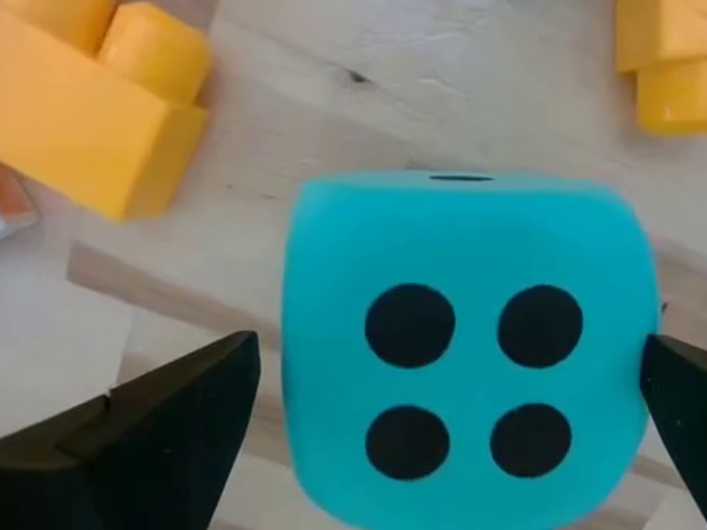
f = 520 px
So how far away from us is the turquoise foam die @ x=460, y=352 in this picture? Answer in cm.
The range from the camera to the turquoise foam die @ x=460, y=352 is 10 centimeters.
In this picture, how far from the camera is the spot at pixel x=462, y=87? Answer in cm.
The spot at pixel x=462, y=87 lies at roughly 16 centimeters from the camera.
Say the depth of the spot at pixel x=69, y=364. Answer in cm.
The spot at pixel x=69, y=364 sits 20 centimeters from the camera.
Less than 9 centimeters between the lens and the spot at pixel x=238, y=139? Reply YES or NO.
NO
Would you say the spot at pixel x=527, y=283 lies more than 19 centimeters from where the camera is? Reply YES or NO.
NO
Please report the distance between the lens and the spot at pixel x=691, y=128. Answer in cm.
In this image, the depth of the spot at pixel x=691, y=128 is roughly 14 centimeters.
